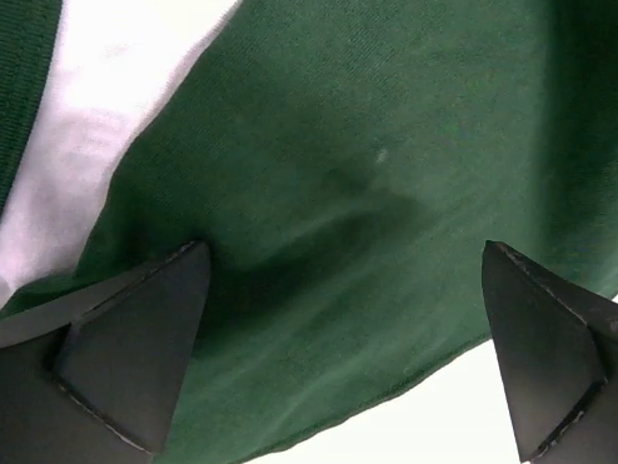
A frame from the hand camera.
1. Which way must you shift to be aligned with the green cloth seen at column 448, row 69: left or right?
From what I can see, right.
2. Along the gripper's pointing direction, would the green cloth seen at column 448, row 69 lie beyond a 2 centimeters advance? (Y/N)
Y.
